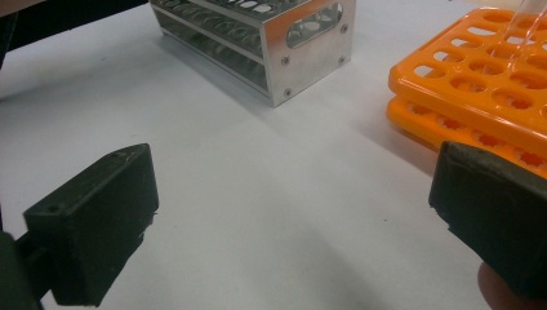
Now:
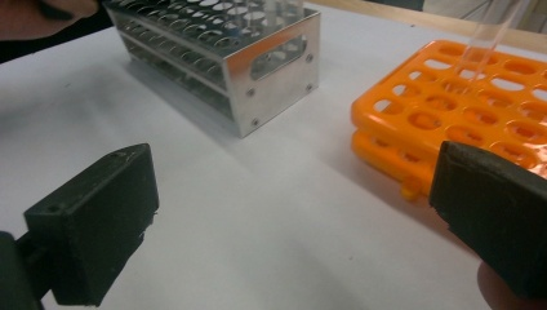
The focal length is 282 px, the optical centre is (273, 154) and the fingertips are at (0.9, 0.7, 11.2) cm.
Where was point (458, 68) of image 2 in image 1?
[505, 34]
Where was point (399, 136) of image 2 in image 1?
[439, 101]
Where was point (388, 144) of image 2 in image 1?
[427, 110]
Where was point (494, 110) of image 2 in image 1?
[544, 73]
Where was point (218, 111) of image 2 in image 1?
[251, 81]
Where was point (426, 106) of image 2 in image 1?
[469, 71]
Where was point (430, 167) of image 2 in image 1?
[470, 134]
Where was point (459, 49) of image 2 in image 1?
[506, 16]
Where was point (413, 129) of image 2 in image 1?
[455, 94]
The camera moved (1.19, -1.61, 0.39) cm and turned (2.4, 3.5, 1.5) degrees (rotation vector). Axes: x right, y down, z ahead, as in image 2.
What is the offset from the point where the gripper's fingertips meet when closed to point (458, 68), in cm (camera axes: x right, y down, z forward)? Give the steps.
In image 1: (505, 34)
Lens distortion: small
Without the rotation = (505, 34) rotated by (-2.4, -3.5, -1.5) degrees = (471, 47)
Disparity in y = 47 - 68 = -21 px
Pixels from centre = 47 - 154 = -107 px
Depth = (focal length × move down - pixels from centre × move ahead) / disparity = (282 × (-1.61) - (-107) × 0.39) / (-21) = (-454.02 - (-41.73)) / (-21) = -412.29 / (-21) = 19.6 cm
Right of the camera ≈ 13.1 cm
Down from the camera ≈ -6.1 cm
From the fingertips = (right, down, depth) - fingertips = (13.1, -6.1, 19.6) - (0.9, 0.7, 11.2) = (12.2, -6.8, 8.4) cm
Would closing now pinch that exact spot? no
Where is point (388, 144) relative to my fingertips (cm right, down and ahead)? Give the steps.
In image 1: (427, 110)
Lens distortion: small
Without the rotation = (427, 110) rotated by (-2.4, -3.5, -1.5) degrees = (404, 120)
Disparity in y = 120 - 144 = -24 px
Pixels from centre = 120 - 154 = -34 px
Depth = (focal length × move down - pixels from centre × move ahead) / disparity = (282 × (-1.61) - (-34) × 0.39) / (-24) = (-454.02 - (-13.26)) / (-24) = -440.76 / (-24) = 18.4 cm
Right of the camera = (x - centre x) × depth / focal length = (388 - 273) × 18.4 / 282 = 7.5 cm
Down from the camera = (y - centre y) × depth / focal length = (144 - 154) × 18.4 / 282 = -0.7 cm
From the fingertips = (right, down, depth) - fingertips = (7.5, -0.7, 18.4) - (0.9, 0.7, 11.2) = (6.6, -1.4, 7.2) cm
Would closing now pinch that exact spot? no
